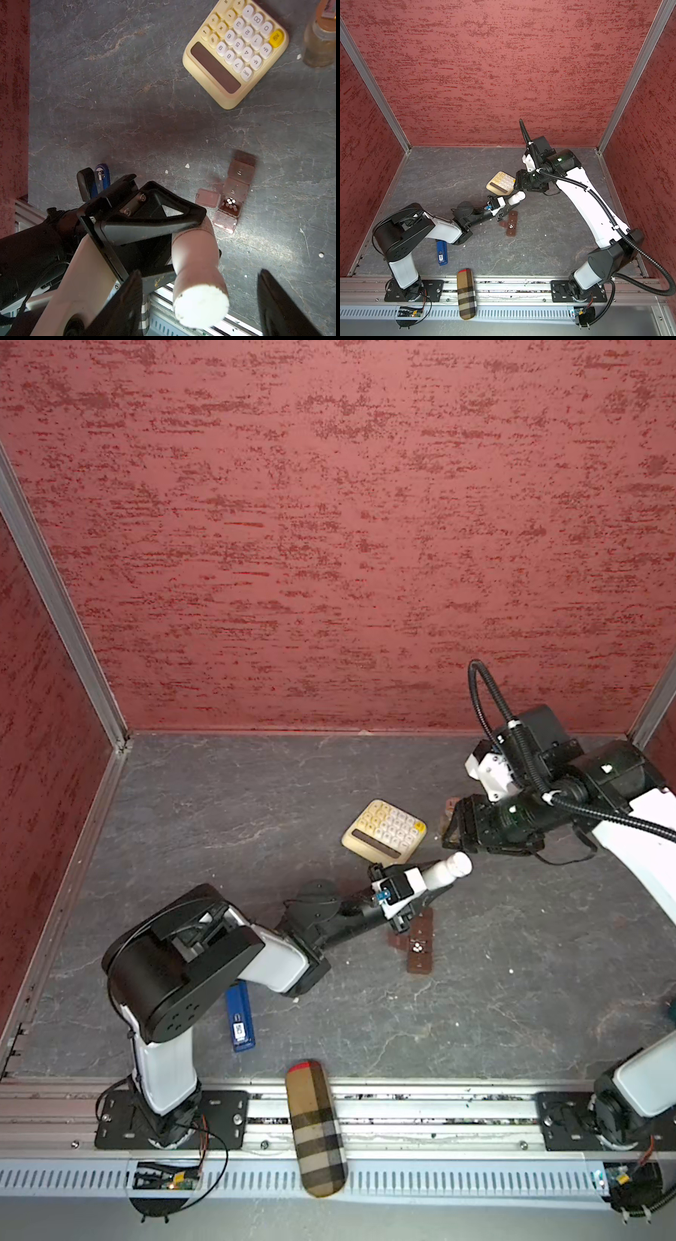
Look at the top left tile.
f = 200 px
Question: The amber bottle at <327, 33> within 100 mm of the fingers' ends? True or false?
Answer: false

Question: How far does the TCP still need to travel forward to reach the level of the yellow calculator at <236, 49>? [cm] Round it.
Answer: 28 cm

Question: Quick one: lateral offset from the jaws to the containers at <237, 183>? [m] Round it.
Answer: right by 0.07 m

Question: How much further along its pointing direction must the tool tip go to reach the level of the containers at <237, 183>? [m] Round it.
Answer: 0.22 m

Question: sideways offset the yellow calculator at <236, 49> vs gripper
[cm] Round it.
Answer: right by 6 cm

